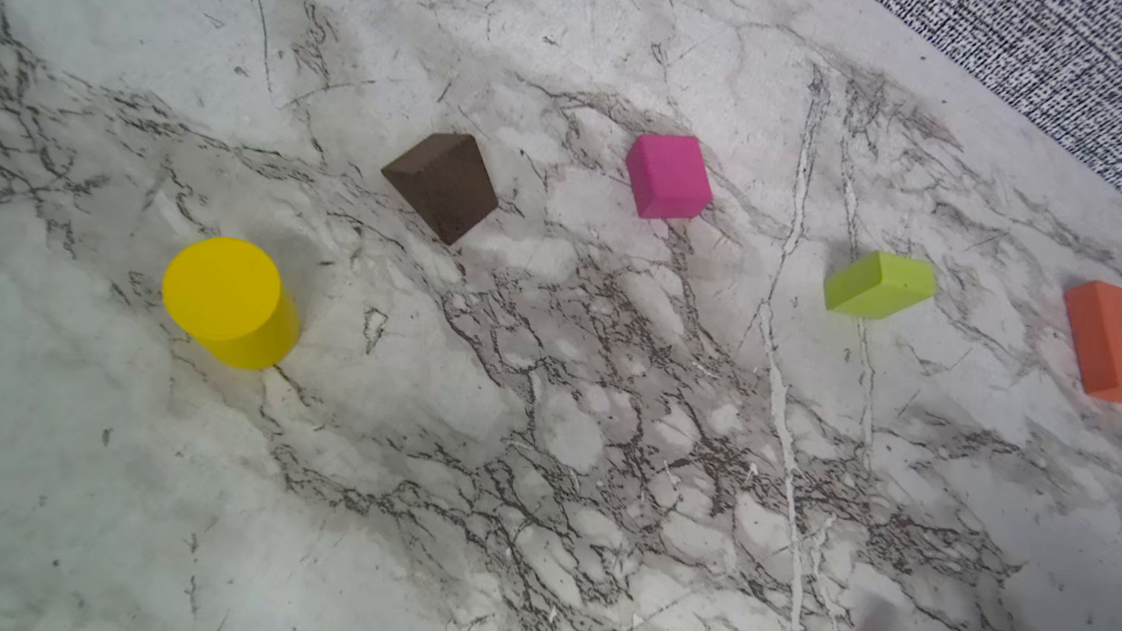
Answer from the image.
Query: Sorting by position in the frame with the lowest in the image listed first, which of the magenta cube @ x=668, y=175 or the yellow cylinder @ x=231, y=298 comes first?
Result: The yellow cylinder.
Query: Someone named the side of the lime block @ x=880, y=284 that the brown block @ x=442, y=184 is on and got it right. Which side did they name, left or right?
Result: Left.
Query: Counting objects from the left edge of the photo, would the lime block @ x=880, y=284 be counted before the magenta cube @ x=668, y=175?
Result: No.
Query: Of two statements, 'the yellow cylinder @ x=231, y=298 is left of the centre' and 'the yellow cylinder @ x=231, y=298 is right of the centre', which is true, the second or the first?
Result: The first.
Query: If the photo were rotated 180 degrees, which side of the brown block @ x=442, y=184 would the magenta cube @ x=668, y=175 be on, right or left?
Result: Left.
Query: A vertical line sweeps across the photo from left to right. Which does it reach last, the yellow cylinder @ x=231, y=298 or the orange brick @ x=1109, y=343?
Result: The orange brick.
